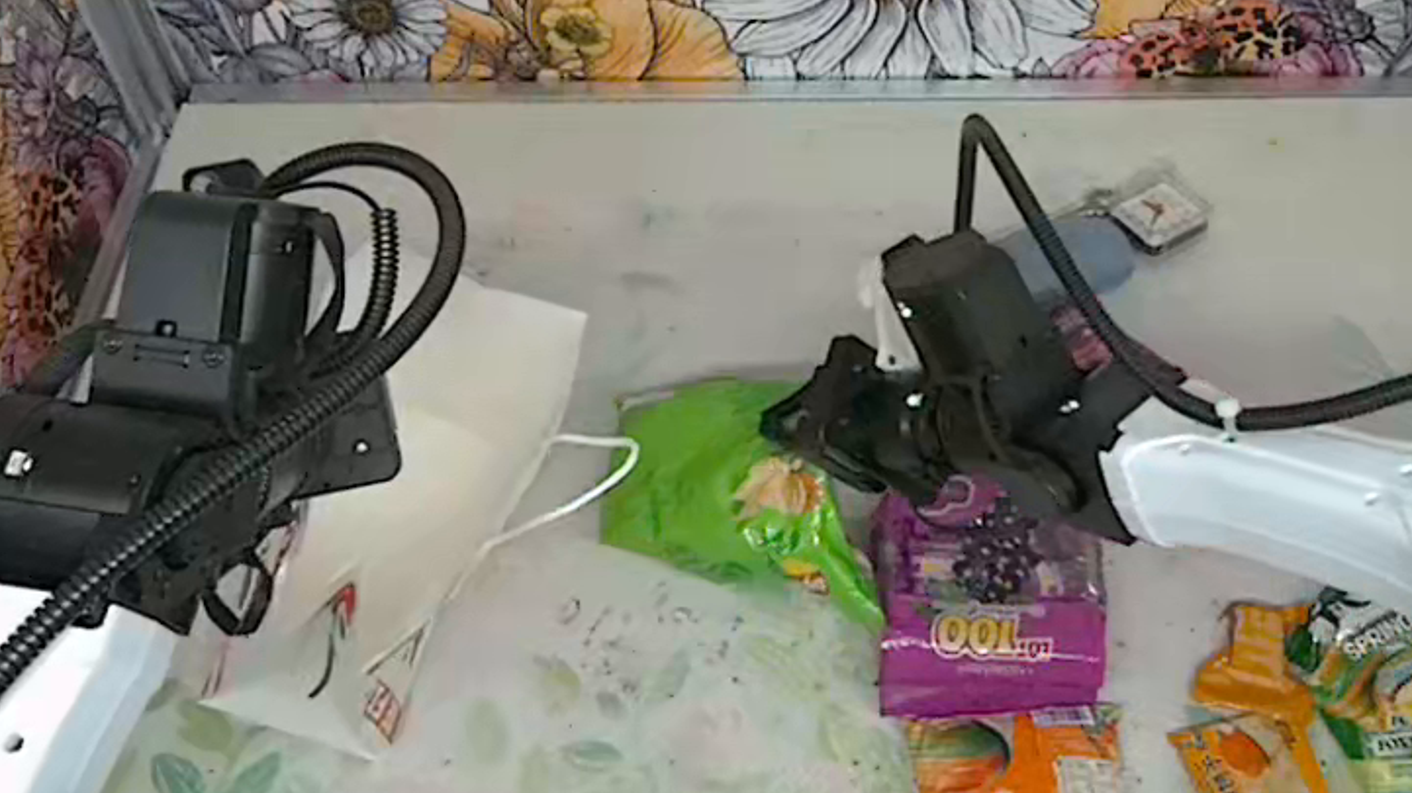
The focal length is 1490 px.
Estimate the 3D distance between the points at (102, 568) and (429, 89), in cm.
86.6
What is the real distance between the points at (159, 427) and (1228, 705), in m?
0.663
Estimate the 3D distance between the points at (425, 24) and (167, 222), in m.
0.730
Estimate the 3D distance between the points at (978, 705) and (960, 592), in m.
0.065
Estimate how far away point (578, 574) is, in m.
0.953
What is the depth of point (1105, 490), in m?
0.668
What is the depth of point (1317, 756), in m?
0.884
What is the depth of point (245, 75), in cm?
124.8
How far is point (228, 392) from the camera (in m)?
0.508
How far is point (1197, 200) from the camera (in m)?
1.131
